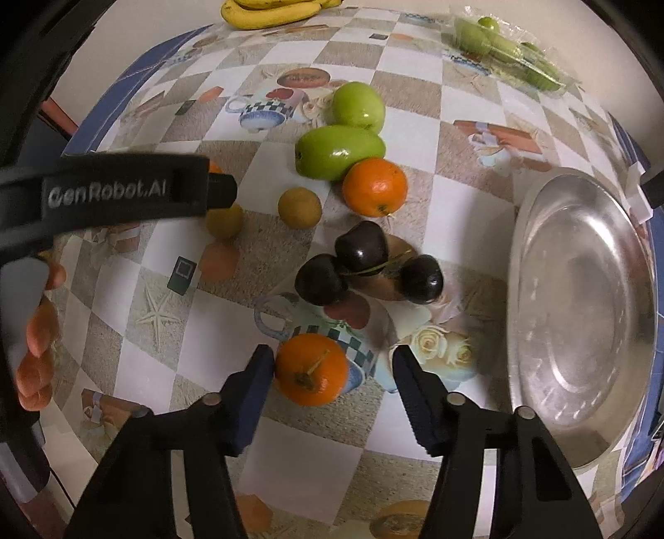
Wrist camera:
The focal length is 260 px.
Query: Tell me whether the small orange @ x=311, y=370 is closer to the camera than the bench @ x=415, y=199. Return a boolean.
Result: True
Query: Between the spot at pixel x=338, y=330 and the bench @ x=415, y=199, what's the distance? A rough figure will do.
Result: 0.10 meters
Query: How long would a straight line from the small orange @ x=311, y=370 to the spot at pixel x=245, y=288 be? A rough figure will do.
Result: 0.07 meters
